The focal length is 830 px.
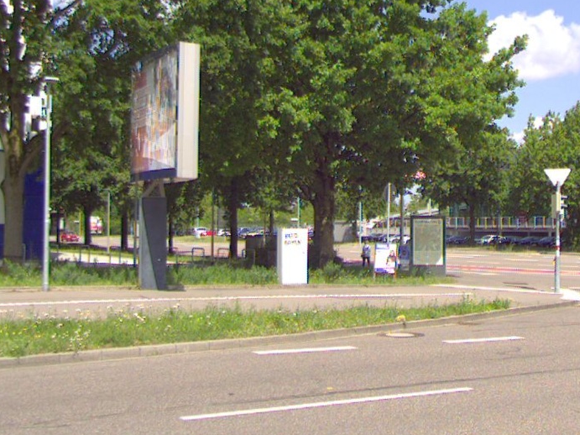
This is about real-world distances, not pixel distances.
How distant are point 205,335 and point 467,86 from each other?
64.2 feet

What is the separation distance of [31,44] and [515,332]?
50.4ft

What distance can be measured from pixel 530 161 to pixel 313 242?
3605 centimetres

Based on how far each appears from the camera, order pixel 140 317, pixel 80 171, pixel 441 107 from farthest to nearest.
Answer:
pixel 80 171 > pixel 441 107 > pixel 140 317

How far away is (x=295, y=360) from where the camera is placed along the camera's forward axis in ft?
31.9

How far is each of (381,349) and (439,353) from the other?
0.88 m

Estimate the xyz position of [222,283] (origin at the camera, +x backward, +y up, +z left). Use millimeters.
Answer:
(-20837, -1573, 1651)

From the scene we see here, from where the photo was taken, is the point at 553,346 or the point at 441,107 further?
the point at 441,107

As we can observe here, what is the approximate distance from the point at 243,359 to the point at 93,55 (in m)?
16.1

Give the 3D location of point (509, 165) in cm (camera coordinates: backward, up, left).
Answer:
(-7287, 455, -1974)

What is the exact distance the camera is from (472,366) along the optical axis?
9125 mm

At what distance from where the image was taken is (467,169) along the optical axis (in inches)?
2985

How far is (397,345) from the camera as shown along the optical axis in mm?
11094

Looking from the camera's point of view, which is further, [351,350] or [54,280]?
[54,280]

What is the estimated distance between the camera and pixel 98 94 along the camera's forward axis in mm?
22497

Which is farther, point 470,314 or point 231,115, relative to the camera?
point 231,115

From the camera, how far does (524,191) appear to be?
69.5m

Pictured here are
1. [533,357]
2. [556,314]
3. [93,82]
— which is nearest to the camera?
[533,357]

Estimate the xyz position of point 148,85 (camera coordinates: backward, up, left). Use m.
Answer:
(-19.46, 2.94, 3.23)

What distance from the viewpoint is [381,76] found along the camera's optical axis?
27298mm

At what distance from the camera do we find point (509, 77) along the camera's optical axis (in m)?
32.3

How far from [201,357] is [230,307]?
4047 millimetres

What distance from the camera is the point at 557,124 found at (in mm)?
71182
